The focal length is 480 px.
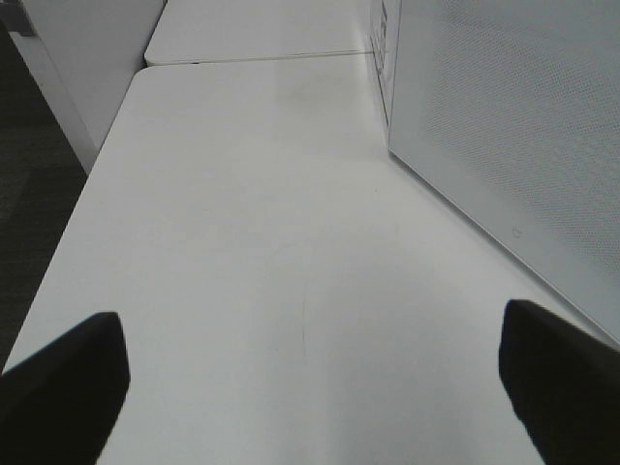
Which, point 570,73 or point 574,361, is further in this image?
point 570,73

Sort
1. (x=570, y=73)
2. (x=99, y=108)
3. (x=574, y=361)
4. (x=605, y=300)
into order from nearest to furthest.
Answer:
(x=574, y=361) → (x=570, y=73) → (x=605, y=300) → (x=99, y=108)

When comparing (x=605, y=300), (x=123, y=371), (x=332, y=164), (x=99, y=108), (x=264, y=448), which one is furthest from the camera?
(x=99, y=108)

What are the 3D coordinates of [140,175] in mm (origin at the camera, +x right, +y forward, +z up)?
(-197, 565, 42)

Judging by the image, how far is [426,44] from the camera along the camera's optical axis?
0.43 m

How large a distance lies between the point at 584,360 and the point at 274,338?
33.8 centimetres

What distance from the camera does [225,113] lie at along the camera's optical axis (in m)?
0.64

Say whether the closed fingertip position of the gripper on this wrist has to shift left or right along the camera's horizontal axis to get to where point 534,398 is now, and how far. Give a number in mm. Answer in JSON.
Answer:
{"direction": "right", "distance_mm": 49}

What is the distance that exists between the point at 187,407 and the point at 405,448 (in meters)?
0.17

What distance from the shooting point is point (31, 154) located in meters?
1.85

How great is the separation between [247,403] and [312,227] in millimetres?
187

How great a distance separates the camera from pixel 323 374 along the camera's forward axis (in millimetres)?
383

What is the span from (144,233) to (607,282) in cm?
42.0

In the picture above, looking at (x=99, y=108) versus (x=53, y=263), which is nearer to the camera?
(x=53, y=263)

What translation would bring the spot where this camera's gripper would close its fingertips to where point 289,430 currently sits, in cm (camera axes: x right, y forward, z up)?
(-1.4, 23.4, -13.0)

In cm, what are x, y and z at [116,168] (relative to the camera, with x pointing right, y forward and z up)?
(-23.0, 57.7, 5.2)

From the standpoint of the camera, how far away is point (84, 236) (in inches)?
19.80

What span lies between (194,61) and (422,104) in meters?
0.42

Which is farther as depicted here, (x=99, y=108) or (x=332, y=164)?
(x=99, y=108)

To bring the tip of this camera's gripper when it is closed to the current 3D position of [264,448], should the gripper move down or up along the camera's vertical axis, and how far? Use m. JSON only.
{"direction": "down", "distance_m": 0.138}

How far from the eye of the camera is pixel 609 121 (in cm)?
30.3

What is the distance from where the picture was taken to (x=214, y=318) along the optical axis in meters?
0.42

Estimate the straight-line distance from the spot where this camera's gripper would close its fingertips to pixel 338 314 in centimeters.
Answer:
30.6

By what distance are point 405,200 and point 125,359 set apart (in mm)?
422

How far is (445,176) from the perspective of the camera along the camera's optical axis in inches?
19.19

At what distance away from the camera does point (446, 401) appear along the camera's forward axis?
1.189 feet

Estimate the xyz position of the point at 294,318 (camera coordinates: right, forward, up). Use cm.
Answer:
(-1.2, 41.9, -9.4)
